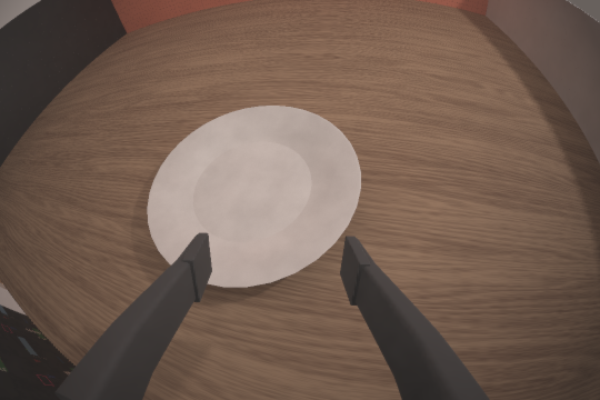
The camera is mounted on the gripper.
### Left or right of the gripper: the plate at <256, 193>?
Left.

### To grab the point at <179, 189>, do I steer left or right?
Left.

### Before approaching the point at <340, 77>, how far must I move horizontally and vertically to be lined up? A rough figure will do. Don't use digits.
Right by four inches, up by six inches.

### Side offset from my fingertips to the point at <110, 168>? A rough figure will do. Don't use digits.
Left by eleven inches.

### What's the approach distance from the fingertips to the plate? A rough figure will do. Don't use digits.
Six inches.

